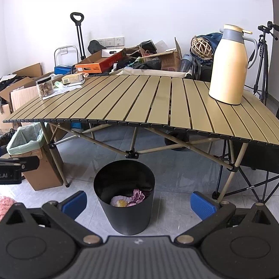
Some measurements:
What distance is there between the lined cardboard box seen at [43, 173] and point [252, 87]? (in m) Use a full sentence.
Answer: The lined cardboard box seen at [43, 173] and point [252, 87] sit about 1.788 metres from each other.
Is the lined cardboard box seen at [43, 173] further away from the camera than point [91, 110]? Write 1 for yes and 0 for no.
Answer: 1
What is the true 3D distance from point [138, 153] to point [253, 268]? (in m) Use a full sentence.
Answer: A string stretched from point [138, 153] to point [253, 268] would measure 0.564 metres.
